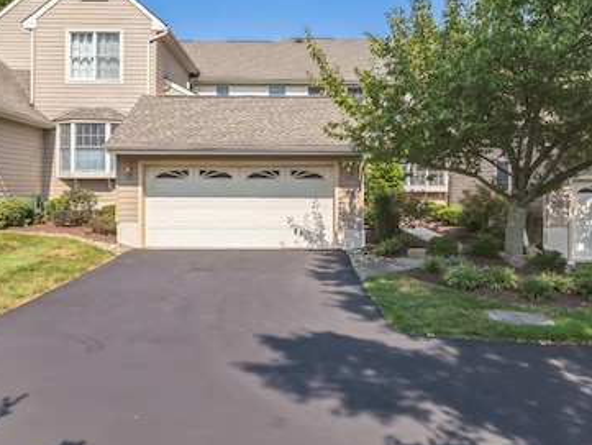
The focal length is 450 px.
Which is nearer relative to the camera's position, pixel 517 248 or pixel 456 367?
pixel 456 367

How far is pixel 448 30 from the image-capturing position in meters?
7.72

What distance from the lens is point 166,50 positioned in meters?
16.9

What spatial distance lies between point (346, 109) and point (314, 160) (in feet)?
8.59

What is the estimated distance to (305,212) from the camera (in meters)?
11.9

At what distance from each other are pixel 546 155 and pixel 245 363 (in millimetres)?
6720

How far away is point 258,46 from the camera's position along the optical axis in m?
25.0

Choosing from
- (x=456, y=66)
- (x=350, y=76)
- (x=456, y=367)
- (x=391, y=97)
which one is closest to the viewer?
(x=456, y=367)

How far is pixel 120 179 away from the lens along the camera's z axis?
38.1ft

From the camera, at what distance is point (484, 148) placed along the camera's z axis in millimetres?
8737

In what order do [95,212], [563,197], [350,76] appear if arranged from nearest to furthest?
[563,197], [95,212], [350,76]

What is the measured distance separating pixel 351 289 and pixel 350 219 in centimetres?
398

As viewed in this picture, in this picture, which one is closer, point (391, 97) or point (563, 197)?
point (391, 97)

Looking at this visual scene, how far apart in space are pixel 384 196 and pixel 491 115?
5.38m

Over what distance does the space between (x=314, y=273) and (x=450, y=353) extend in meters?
4.29

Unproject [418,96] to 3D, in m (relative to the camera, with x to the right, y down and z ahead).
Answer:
(2.04, -2.10, 7.25)

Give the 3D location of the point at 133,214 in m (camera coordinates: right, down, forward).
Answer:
(-4.18, -0.24, 11.70)

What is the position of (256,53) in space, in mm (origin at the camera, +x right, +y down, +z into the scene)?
(-2185, -9423, 24344)

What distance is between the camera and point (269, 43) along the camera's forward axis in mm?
25511

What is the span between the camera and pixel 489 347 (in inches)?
211

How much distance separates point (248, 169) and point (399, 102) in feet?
17.1

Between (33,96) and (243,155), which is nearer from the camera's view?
(243,155)

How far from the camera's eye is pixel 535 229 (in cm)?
1134
